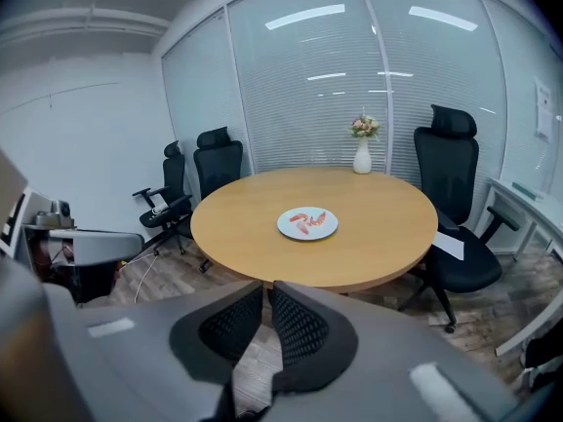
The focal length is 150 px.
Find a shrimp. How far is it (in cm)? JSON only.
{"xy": [300, 215], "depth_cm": 40.2}
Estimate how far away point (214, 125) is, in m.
1.268
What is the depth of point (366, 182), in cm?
59.4
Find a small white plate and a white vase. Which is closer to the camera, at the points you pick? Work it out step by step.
Small white plate: pixel (308, 237), depth ≈ 31.2 cm
White vase: pixel (362, 161), depth ≈ 68.8 cm
Depths: 31.2 < 68.8
Answer: small white plate
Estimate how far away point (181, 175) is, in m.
1.471
